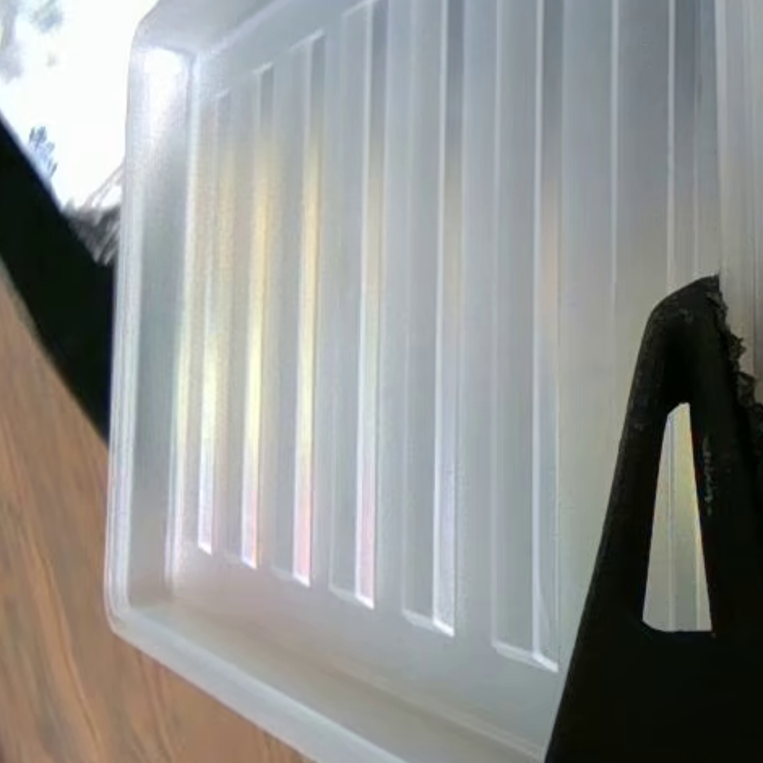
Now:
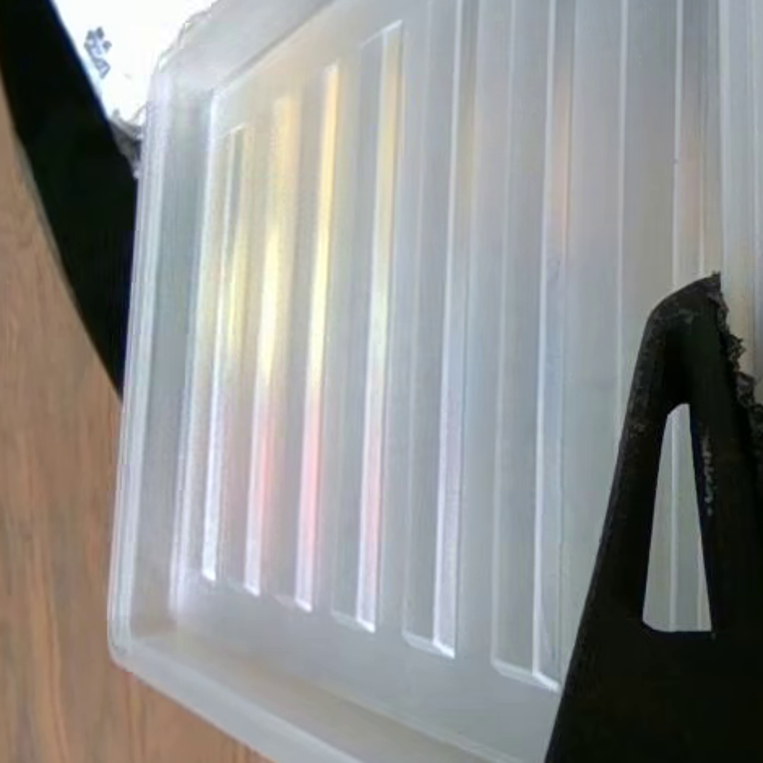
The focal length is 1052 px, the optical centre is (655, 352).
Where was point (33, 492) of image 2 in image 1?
[16, 475]
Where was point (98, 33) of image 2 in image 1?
[40, 134]
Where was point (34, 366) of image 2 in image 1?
out of view
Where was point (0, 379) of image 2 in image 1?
out of view
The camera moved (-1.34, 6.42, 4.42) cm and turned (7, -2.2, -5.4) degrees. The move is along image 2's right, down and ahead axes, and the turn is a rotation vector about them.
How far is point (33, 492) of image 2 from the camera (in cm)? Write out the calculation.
Same point in image 1: (16, 475)
Lens distortion: small
With the camera's turn undone = (16, 475) rotated by (-7, 2.2, 5.4) degrees = (44, 544)
Disparity in y = 544 - 492 = 52 px
Pixels from centre = 544 - 352 = 192 px
Depth = (focal length * move down - pixels from centre * move ahead) / disparity = (1052 * 6.42 - 192 * 4.42) / 52 = (6753.84 - 848.64) / 52 = 5905.2 / 52 = 113.6 cm
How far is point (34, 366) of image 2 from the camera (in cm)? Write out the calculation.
Same point in image 1: out of view, so can't triangulate
Depth ≈ 113.5 cm
